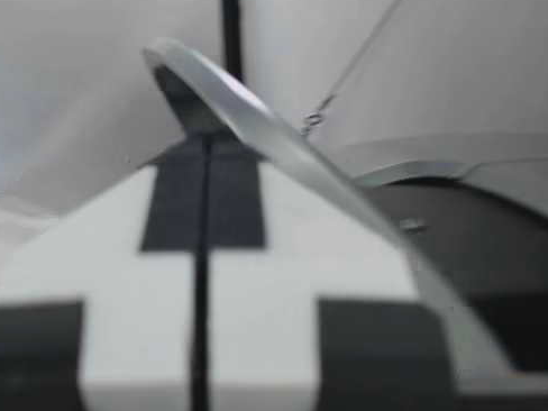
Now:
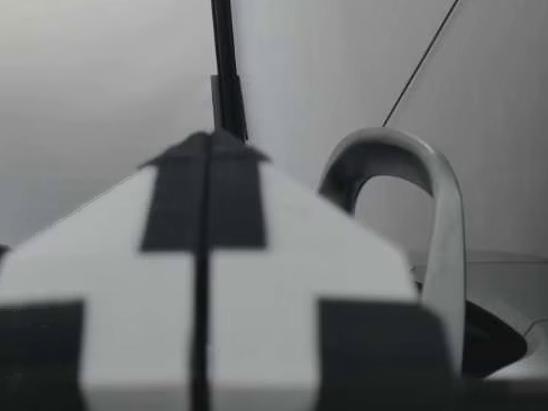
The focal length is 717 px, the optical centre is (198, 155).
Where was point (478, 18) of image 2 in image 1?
out of view
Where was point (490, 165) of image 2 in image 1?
[541, 17]
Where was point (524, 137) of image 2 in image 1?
out of view
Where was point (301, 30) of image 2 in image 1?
out of view
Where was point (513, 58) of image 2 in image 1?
out of view
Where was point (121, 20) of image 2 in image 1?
out of view
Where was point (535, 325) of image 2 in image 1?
out of view
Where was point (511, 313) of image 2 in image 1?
out of view
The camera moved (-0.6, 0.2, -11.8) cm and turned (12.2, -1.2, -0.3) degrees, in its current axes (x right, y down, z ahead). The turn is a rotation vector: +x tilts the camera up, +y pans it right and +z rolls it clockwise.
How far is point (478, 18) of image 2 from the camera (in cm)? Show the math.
Same point in image 1: out of view, so can't triangulate
Depth by eye ≈ 56.3 cm
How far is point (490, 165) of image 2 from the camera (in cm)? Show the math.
Same point in image 1: (541, 17)
Lens distortion: small
Corrected for the turn = (541, 17) rotated by (-12.2, 1.2, 0.3) degrees = (554, 173)
Disparity in x = 554 - 490 = 64 px
Pixels from centre = 554 - 198 = 356 px
Depth = (focal length × move right - pixels from centre × move ahead) / disparity = (717 × (-0.6) - 356 × (-11.8)) / 64 = (-430.2 - (-4200.8)) / 64 = 3770.6 / 64 = 58.9 cm
